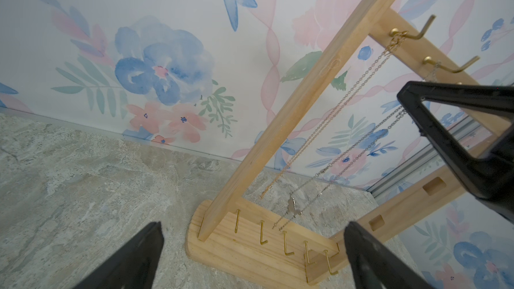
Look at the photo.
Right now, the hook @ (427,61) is 0.187 meters from the gripper tips.
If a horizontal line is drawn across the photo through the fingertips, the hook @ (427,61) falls above it.
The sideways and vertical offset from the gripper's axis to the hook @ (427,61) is 0.146 meters to the right and 0.056 meters up.
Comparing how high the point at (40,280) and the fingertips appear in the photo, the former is lower.
